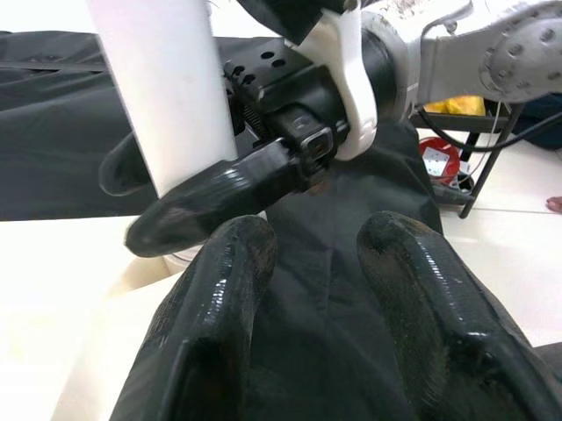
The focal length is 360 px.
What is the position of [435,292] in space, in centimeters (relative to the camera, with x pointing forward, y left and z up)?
(6.2, -2.6, -1.4)

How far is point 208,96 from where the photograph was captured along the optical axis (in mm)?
122

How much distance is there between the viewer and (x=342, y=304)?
0.204m

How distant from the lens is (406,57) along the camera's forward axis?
158mm

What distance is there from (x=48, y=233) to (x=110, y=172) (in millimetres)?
83

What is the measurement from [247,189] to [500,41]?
13.6 cm

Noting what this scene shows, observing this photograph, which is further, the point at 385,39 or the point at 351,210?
the point at 351,210

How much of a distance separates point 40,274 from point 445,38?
24.3cm

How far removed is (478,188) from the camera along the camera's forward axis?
93.3cm

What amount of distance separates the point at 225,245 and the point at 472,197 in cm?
100.2

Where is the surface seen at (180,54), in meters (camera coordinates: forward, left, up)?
(0.108, 0.032, 0.048)

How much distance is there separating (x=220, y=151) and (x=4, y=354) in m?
0.151

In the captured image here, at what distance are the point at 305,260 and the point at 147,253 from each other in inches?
4.74

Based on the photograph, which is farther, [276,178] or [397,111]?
[397,111]

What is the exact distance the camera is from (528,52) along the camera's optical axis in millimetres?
159

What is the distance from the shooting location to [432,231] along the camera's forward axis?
78 millimetres

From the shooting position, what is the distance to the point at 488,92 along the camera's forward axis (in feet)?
0.581

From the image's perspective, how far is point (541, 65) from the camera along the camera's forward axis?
160mm

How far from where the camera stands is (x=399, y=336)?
75mm

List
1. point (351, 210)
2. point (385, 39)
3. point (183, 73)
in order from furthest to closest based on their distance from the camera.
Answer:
point (351, 210) > point (385, 39) > point (183, 73)

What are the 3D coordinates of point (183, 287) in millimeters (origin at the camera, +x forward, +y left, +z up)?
(66, 19, -14)

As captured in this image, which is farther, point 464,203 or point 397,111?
point 464,203

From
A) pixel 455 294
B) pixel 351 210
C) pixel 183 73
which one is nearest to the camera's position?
pixel 455 294
